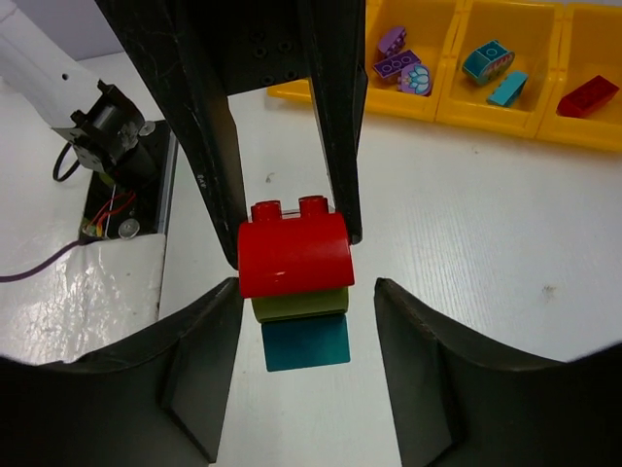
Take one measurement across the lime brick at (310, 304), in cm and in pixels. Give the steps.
Physical size ≈ 3.1 cm
Edge pixels: (254, 311), (348, 300)
Apparent size = √((348 - 254)² + (311 - 300)²) = 95 px
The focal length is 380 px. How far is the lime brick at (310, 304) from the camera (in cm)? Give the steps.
Distance from the camera = focal length · physical size / apparent size = 380 · 3.1 / 95 = 12.4 cm
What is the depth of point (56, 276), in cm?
49.9
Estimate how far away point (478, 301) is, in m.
0.41
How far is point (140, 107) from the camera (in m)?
0.62
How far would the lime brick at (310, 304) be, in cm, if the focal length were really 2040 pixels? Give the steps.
Distance from the camera = focal length · physical size / apparent size = 2040 · 3.1 / 95 = 66.6 cm
